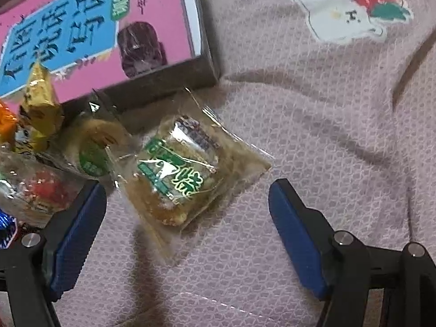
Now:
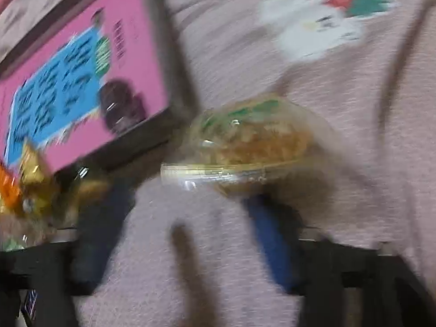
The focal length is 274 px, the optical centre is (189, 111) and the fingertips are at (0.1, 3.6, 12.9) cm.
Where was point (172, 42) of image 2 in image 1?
[202, 0]
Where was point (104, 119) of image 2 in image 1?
[125, 57]
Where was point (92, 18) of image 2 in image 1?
out of view
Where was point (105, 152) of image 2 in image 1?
[120, 90]
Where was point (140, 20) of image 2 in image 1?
out of view
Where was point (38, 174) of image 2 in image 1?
[49, 98]
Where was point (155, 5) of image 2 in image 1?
out of view
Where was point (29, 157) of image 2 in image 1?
[38, 81]
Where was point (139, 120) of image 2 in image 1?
[161, 64]
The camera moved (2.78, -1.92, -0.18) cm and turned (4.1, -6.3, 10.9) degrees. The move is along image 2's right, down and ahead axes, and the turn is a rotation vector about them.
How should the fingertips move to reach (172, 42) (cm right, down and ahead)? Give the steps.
Same point in image 1: (202, 0)
Lens distortion: small
Without the rotation = (202, 0) rotated by (-4.1, 6.3, -10.9) degrees = (212, 18)
Parallax in x = 212 − 172 = 40 px
Pixels from centre = 212 − 189 = 23 px
Depth = (focal length × move right − pixels from centre × move ahead) ÷ parallax = (274 × 2.78 − 23 × (-0.18)) ÷ 40 = (761.72 − (-4.14)) ÷ 40 = 765.86 ÷ 40 = 19.1 cm
Right of the camera = (x − centre x) × depth ÷ focal length = (172 − 189) × 19.1 ÷ 274 = -1.2 cm
Down from the camera = (y − centre y) × depth ÷ focal length = (42 − 111) × 19.1 ÷ 274 = -4.8 cm
From the fingertips = (right, down, depth) − fingertips = (-1.2, -4.8, 19.1) − (0.1, 3.6, 12.9) = (-1.3, -8.4, 6.2) cm
Between the fingers? no
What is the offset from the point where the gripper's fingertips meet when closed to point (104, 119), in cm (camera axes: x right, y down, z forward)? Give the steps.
Same point in image 1: (125, 57)
Lens distortion: small
Without the rotation = (125, 57) rotated by (-4.1, 6.3, -10.9) degrees = (150, 88)
Parallax in x = 150 − 104 = 46 px
Pixels from centre = 150 − 189 = -39 px
Depth = (focal length × move right − pixels from centre × move ahead) ÷ parallax = (274 × 2.78 − (-39) × (-0.18)) ÷ 46 = (761.72 − 7.02) ÷ 46 = 754.7 ÷ 46 = 16.4 cm
Right of the camera = (x − centre x) × depth ÷ focal length = (104 − 189) × 16.4 ÷ 274 = -5.1 cm
Down from the camera = (y − centre y) × depth ÷ focal length = (119 − 111) × 16.4 ÷ 274 = 0.5 cm
From the fingertips = (right, down, depth) − fingertips = (-5.1, 0.5, 16.4) − (0.1, 3.6, 12.9) = (-5.2, -3.1, 3.5) cm
Between the fingers? no
